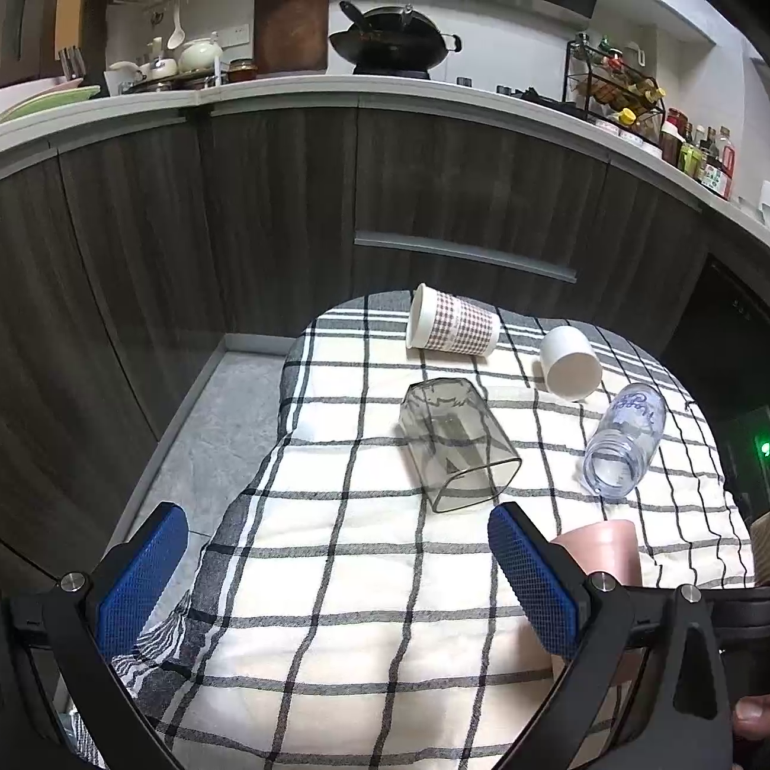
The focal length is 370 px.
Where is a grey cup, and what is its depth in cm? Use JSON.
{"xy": [454, 445], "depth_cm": 23.8}
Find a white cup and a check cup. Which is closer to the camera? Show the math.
White cup: at (570, 362), depth ~ 31.7 cm
Check cup: at (451, 329), depth ~ 35.9 cm
Depths: 31.7 < 35.9
Answer: white cup
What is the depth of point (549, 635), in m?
0.062
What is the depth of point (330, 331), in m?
0.424
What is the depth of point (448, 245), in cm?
79.1
